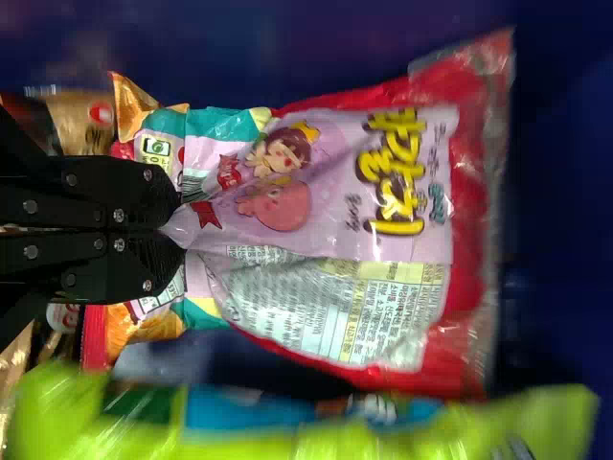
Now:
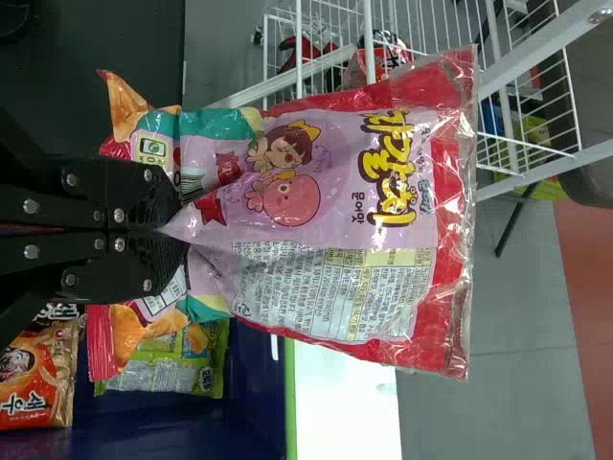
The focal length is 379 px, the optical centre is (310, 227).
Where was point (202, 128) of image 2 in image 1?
moved
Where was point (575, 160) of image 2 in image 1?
out of view
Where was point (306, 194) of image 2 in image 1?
moved
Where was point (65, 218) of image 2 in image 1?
on the gripper
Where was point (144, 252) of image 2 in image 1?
on the gripper
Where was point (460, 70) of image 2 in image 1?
moved
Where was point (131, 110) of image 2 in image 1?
moved
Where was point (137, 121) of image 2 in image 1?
moved
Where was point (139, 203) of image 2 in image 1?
on the gripper
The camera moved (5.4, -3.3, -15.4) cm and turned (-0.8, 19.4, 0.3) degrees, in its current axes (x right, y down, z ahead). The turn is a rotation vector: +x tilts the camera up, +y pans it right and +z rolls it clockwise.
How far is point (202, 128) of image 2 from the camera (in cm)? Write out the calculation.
Match in image 1: it moved, so can't triangulate
Depth by eye: about 19.7 cm
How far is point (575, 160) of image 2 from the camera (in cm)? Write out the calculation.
Match in image 1: out of view, so can't triangulate
Depth by eye: about 48.7 cm
